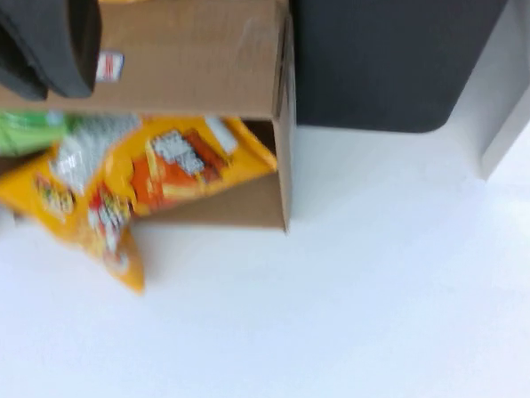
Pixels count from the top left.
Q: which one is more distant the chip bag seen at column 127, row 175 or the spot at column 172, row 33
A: The chip bag seen at column 127, row 175
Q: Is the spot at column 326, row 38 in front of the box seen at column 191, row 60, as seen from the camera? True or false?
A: False
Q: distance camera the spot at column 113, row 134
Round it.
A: Around 50 centimeters
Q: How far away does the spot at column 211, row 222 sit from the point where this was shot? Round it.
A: Around 58 centimeters
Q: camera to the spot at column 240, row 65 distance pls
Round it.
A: Around 41 centimeters
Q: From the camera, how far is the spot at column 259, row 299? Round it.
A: Around 54 centimeters
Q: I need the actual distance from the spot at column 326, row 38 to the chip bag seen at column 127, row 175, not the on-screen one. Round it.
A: Around 23 centimeters
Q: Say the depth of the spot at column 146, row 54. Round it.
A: Around 42 centimeters
